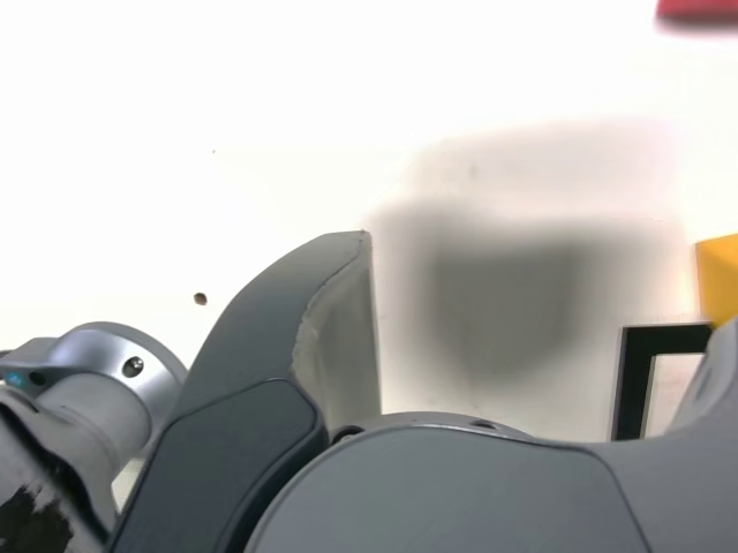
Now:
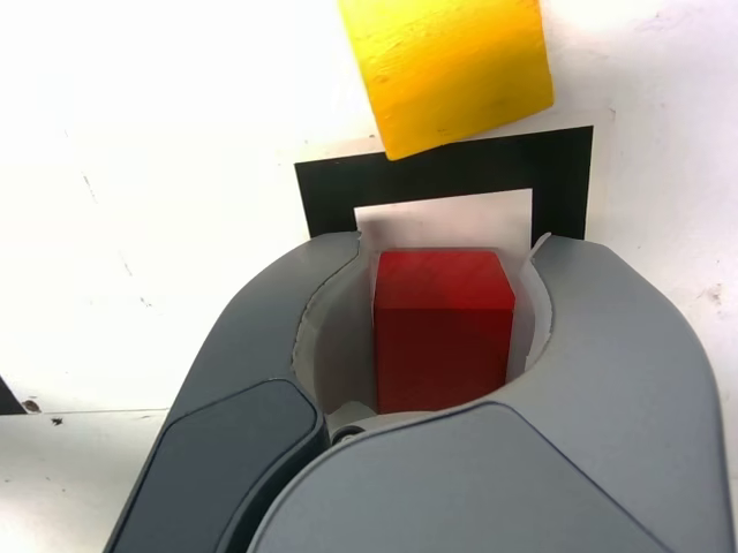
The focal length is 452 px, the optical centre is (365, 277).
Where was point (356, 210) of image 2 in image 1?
[656, 356]
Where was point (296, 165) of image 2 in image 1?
[624, 327]
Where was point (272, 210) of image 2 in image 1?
[596, 353]
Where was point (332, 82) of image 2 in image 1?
[665, 284]
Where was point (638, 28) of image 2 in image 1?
out of view
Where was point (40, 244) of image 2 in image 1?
[412, 363]
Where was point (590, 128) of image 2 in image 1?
out of view
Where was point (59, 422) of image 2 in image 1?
hidden
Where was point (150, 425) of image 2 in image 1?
hidden
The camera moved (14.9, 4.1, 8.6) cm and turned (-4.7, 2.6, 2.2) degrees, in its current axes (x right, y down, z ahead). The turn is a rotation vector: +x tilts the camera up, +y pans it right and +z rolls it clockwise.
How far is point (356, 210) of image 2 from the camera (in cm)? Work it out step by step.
In image 1: (656, 356)
Lens distortion: small
With the camera's turn undone = (656, 356) rotated by (4.7, -2.6, -2.2) degrees = (627, 306)
Disparity in x = 627 - 356 = 271 px
Pixels from centre = 627 - 365 = 262 px
Depth = (focal length × move right - pixels from centre × move ahead) / disparity = (452 × 14.9 - 262 × 8.6) / 271 = (6734.8 - 2253.2) / 271 = 4481.6 / 271 = 16.5 cm
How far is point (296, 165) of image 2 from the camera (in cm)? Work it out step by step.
In image 1: (624, 327)
Lens distortion: small
With the camera's turn undone = (624, 327) rotated by (4.7, -2.6, -2.2) degrees = (597, 280)
Disparity in x = 597 - 296 = 301 px
Pixels from centre = 597 - 365 = 232 px
Depth = (focal length × move right - pixels from centre × move ahead) / disparity = (452 × 14.9 - 232 × 8.6) / 301 = (6734.8 - 1995.2) / 301 = 4739.6 / 301 = 15.7 cm
